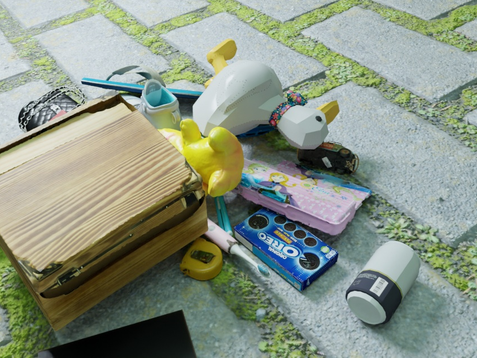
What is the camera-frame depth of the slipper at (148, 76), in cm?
115.6
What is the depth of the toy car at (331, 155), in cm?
95.5
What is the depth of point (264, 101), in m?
0.879
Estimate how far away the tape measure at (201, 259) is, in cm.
80.7
